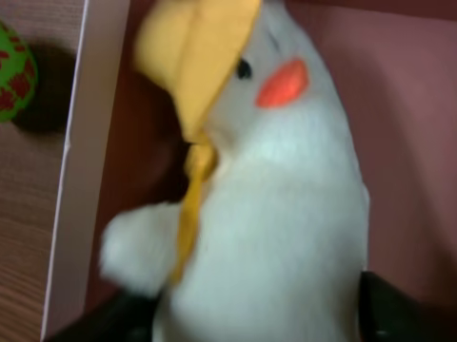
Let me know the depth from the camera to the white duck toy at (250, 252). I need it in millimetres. 76 millimeters.
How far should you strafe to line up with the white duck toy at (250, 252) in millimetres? Left by 3 millimeters.
